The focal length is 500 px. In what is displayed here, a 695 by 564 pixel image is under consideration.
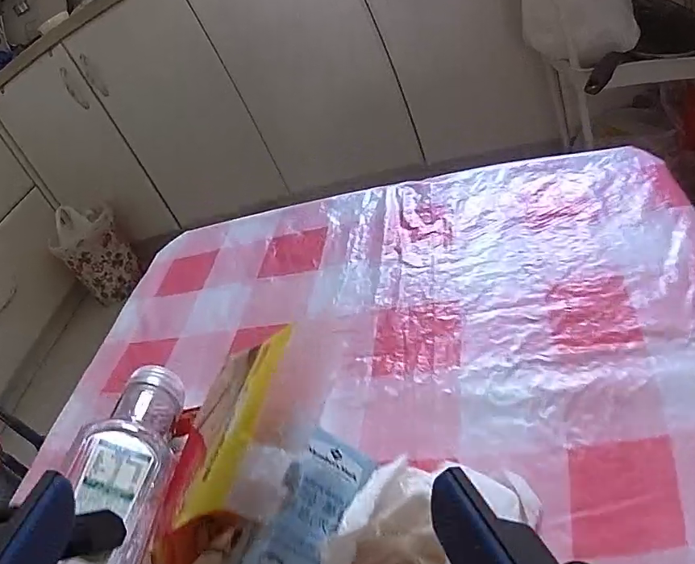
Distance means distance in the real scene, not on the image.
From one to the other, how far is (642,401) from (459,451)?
10.0 centimetres

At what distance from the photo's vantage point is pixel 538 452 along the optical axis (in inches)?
8.48

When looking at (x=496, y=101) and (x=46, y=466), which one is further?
(x=496, y=101)

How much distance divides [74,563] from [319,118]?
1116mm

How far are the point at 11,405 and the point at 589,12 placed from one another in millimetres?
1609

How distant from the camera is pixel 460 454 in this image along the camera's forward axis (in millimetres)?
229

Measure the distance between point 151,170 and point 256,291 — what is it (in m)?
1.068

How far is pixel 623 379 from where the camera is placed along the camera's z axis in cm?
22.7

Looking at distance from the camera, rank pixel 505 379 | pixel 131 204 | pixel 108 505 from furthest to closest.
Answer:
pixel 131 204, pixel 505 379, pixel 108 505

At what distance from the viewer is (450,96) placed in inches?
41.87

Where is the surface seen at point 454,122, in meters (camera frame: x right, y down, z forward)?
(0.259, -0.375, 1.107)

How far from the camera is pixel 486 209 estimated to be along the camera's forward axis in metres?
0.374

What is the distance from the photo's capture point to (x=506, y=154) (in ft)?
3.722

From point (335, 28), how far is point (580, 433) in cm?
101.8

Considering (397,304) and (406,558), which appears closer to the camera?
(406,558)

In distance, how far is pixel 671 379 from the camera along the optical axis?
0.215 m

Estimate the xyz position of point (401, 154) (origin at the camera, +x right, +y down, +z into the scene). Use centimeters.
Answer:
(13.8, -31.3, 119.0)

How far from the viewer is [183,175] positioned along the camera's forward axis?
129.8cm

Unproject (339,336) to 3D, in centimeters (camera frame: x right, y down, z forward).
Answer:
(-0.5, 3.5, 32.3)

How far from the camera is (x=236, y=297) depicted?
394 millimetres

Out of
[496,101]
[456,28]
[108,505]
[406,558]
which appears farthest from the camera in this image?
[496,101]

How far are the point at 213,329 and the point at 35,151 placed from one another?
128.3 centimetres

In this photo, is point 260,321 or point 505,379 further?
point 260,321
